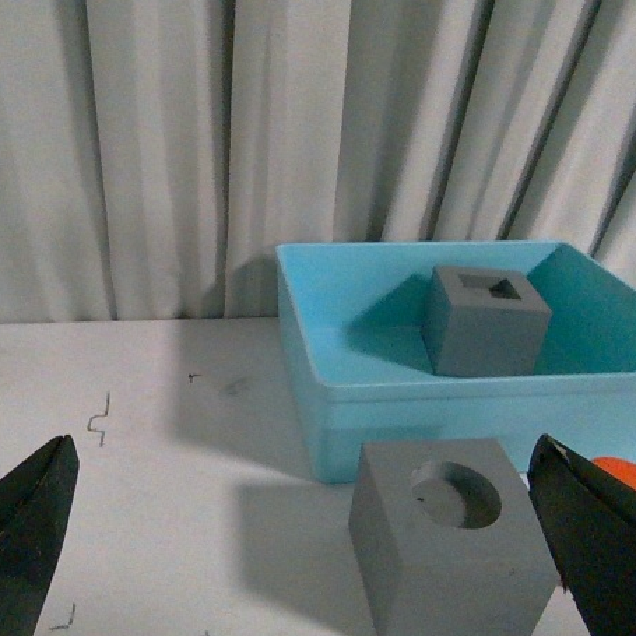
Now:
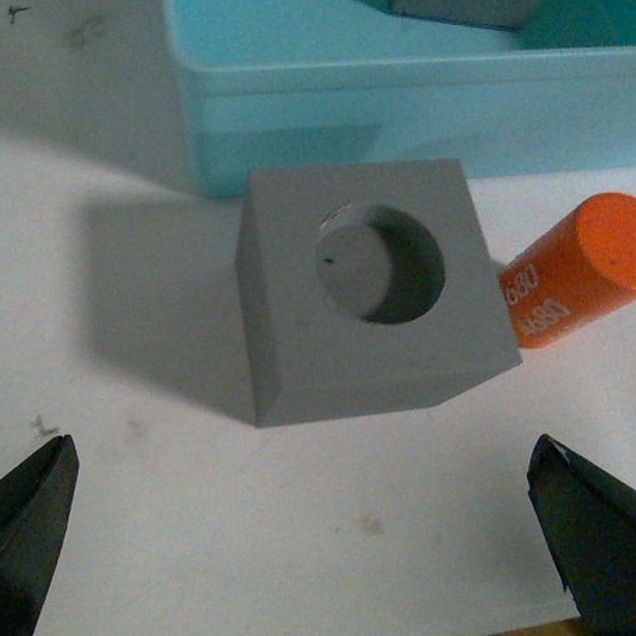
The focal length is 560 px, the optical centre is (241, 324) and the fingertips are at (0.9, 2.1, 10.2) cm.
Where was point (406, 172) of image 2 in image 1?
[462, 445]
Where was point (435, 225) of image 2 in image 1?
[488, 473]
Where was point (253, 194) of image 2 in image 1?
[367, 455]
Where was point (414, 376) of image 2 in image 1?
[496, 560]
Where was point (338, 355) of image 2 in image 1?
[439, 546]
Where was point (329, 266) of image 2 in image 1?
[421, 502]
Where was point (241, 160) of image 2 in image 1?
[351, 449]
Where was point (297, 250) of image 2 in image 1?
[399, 486]
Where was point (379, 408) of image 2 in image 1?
[479, 632]
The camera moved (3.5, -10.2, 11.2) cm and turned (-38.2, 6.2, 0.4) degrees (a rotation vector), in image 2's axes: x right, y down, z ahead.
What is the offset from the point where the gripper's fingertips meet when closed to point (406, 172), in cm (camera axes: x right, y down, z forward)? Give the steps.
Match in image 1: (462, 445)
Lens distortion: small
Without the rotation = (462, 445) rotated by (38.2, -6.2, -0.4) degrees = (408, 52)
Parallax in y = 52 - 172 = -120 px
Pixels from centre = 52 - 324 = -272 px
Depth = (focal length * move down - pixels from centre * move ahead) / parallax = (560 * (-10.2) - (-272) * 11.2) / (-120) = (-5712 - (-3046.4)) / (-120) = -2665.6 / (-120) = 22.2 cm
Right of the camera = (x - centre x) * depth / focal length = (406 - 241) * 22.2 / 560 = 6.5 cm
Down from the camera = (y - centre y) * depth / focal length = (172 - 324) * 22.2 / 560 = -6.0 cm
Offset = (right, down, depth) - fingertips = (6.5, -6.0, 22.2) - (0.9, 2.1, 10.2) = (5.6, -8.1, 12.0) cm
Would the fingertips close on that exact spot? no
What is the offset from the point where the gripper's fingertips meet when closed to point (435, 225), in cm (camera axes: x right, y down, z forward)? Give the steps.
Match in image 1: (488, 473)
Lens distortion: small
Without the rotation = (488, 473) rotated by (38.2, -6.2, -0.4) degrees = (427, 83)
Parallax in y = 83 - 225 = -142 px
Pixels from centre = 83 - 324 = -241 px
Depth = (focal length * move down - pixels from centre * move ahead) / parallax = (560 * (-10.2) - (-241) * 11.2) / (-142) = (-5712 - (-2699.2)) / (-142) = -3012.8 / (-142) = 21.2 cm
Right of the camera = (x - centre x) * depth / focal length = (435 - 241) * 21.2 / 560 = 7.3 cm
Down from the camera = (y - centre y) * depth / focal length = (225 - 324) * 21.2 / 560 = -3.7 cm
Offset = (right, down, depth) - fingertips = (7.3, -3.7, 21.2) - (0.9, 2.1, 10.2) = (6.4, -5.8, 11.0) cm
Would the fingertips close on that exact spot? no
